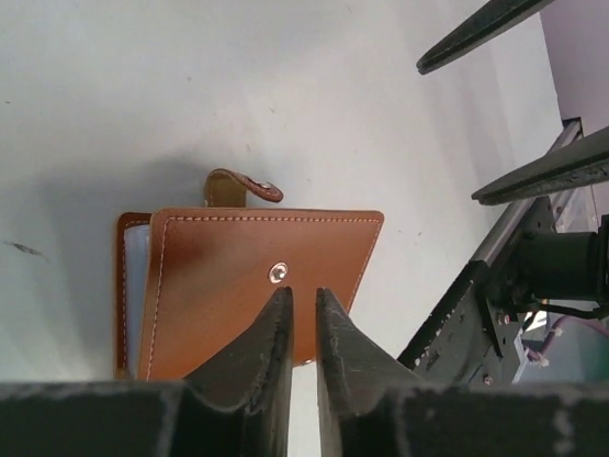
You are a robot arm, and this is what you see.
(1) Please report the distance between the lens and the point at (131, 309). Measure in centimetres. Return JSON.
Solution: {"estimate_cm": 17}
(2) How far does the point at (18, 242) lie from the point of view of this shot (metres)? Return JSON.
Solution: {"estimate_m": 0.15}
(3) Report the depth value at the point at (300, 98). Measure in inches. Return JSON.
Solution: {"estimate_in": 10}
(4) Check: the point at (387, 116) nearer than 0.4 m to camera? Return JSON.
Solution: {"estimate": true}
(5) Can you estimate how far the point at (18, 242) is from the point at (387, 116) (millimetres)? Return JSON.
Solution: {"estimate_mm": 232}
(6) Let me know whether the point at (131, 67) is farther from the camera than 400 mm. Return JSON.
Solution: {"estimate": false}
